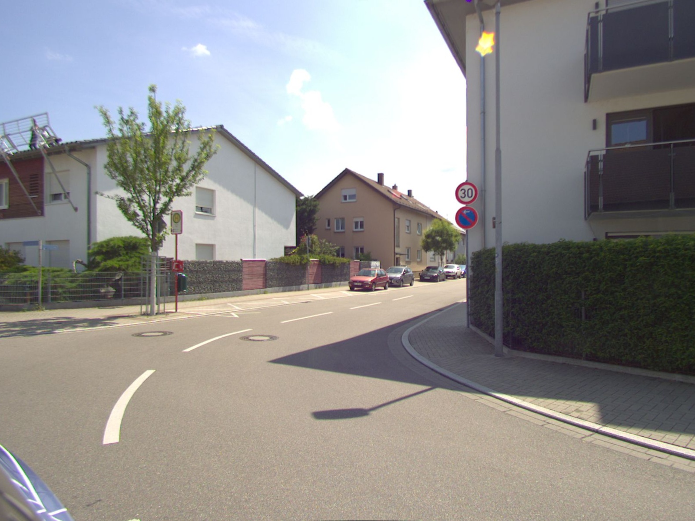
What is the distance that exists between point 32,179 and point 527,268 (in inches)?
850

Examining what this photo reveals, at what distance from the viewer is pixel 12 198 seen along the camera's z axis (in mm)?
20584

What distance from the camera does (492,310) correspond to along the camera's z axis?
30.1 ft

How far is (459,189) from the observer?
11.2 m

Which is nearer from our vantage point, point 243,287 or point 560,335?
point 560,335

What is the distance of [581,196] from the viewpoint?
10259 millimetres

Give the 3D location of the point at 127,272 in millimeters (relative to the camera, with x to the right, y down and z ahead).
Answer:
(-8333, 424, 16817)

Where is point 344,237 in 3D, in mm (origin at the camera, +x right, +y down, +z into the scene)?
(-277, -2186, 42168)

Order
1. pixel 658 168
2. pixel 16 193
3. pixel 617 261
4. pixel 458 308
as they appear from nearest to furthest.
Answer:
pixel 617 261, pixel 658 168, pixel 458 308, pixel 16 193

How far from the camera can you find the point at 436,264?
175ft

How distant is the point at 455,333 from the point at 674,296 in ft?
17.7

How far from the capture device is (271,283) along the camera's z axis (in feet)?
77.2

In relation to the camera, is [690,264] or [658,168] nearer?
[690,264]

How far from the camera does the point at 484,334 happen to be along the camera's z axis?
9.71m

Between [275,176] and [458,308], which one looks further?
[275,176]

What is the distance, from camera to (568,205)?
10.4m

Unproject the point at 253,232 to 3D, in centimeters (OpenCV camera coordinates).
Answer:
(-565, -169, 2656)

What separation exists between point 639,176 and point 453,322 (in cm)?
606

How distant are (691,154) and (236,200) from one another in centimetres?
2160

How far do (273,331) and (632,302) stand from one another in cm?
775

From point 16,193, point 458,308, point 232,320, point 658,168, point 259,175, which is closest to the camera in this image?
point 658,168

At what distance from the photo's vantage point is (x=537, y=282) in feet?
24.3

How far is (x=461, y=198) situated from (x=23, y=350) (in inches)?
390
